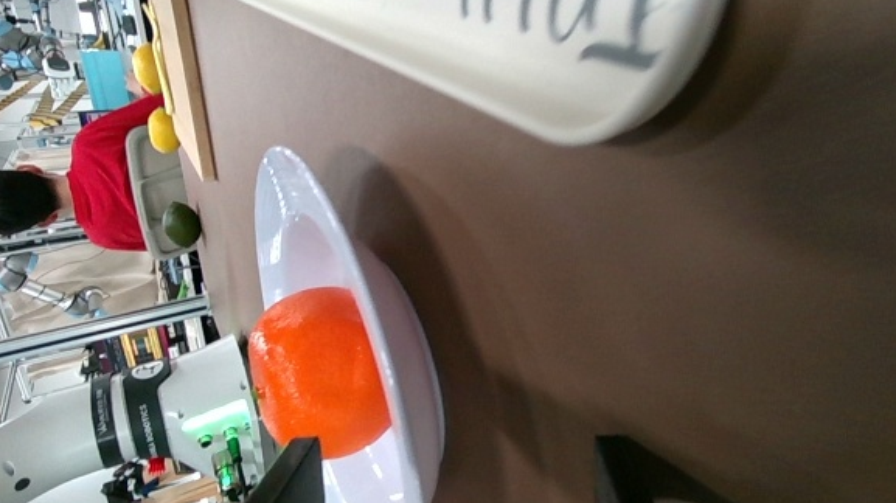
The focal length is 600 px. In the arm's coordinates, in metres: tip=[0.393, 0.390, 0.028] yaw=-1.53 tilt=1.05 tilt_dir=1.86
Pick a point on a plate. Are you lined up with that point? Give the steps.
Plate: at (381, 486)
Where the gripper would land if lowered straight down: (544, 421)
Gap right in the picture ≈ -0.111 m
Gap up in the picture ≈ -0.100 m
Picture right, in the arm's axes = (cos(yaw), sin(yaw)) = (cos(-1.53), sin(-1.53)) = (0.041, -0.999)
Picture up, in the arm's axes = (-sin(yaw), cos(yaw)) = (0.999, 0.041)
Move = gap right * picture right + gap up * picture up = -0.111 * (0.041, -0.999) + (-0.100) * (0.999, 0.041) = (-0.104, 0.107) m
New position = tip + move = (0.393, 0.390) + (-0.104, 0.107) = (0.289, 0.497) m
Length of the move = sqrt((-0.104)^2 + 0.107^2) = 0.149 m
Lined up (within 0.02 m)? 0.149 >= 0.02, so no
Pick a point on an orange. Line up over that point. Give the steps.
Orange: at (316, 378)
Where the gripper would land if lowered straight down: (544, 421)
Gap right in the picture ≈ -0.085 m
Gap up in the picture ≈ -0.015 m (measured in the arm's xy plane; from this camera angle, the point appears above the landing spot)
Picture right, in the arm's axes = (cos(yaw), sin(yaw)) = (cos(-1.53), sin(-1.53)) = (0.041, -0.999)
Picture up, in the arm's axes = (-sin(yaw), cos(yaw)) = (0.999, 0.041)
Move = gap right * picture right + gap up * picture up = -0.085 * (0.041, -0.999) + (-0.015) * (0.999, 0.041) = (-0.018, 0.084) m
New position = tip + move = (0.393, 0.390) + (-0.018, 0.084) = (0.375, 0.474) m
Length of the move = sqrt((-0.018)^2 + 0.084^2) = 0.086 m
Already lined up (within 0.02 m)? 0.086 >= 0.02, so no
